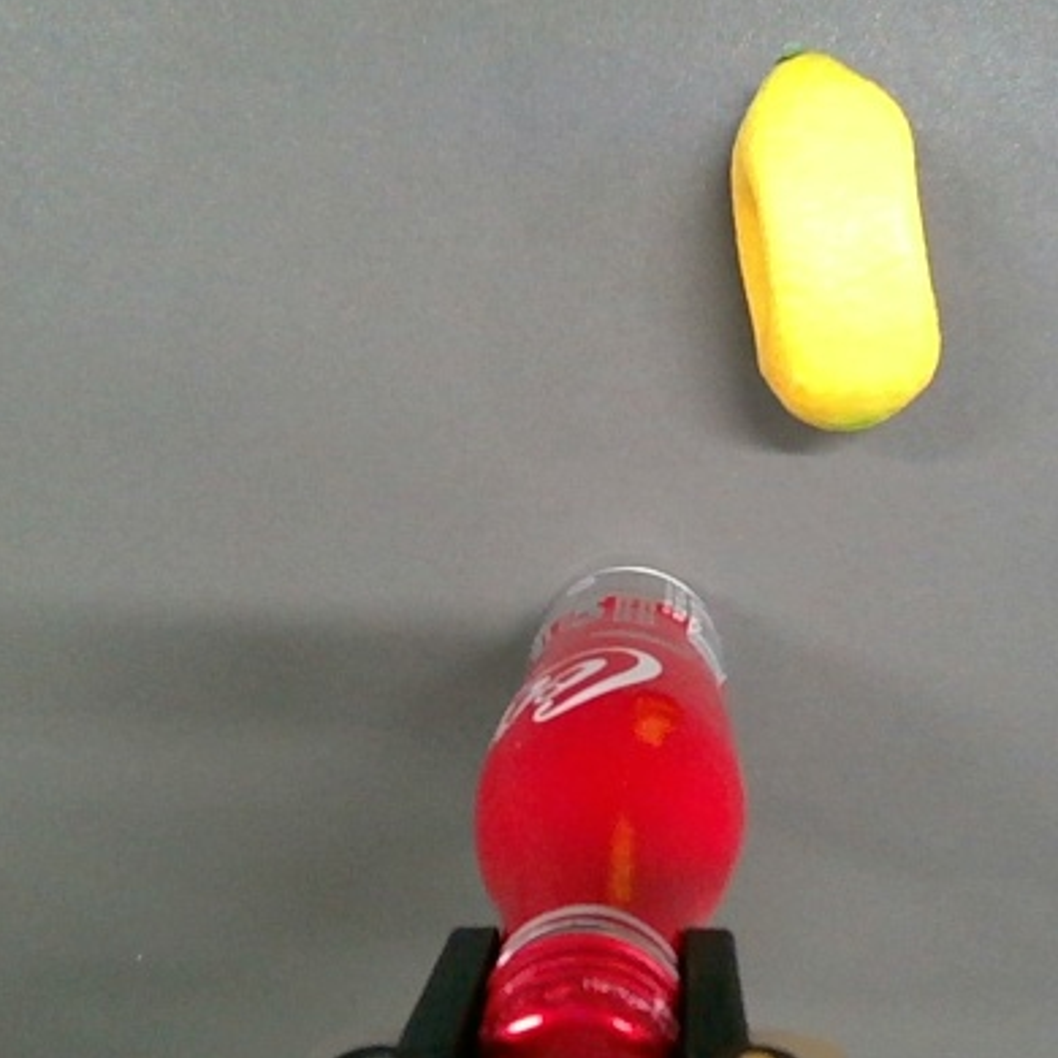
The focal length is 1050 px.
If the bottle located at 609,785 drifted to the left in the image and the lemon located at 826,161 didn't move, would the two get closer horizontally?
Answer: no
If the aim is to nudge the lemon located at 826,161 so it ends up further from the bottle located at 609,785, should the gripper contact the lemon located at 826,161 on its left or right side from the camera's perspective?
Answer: left
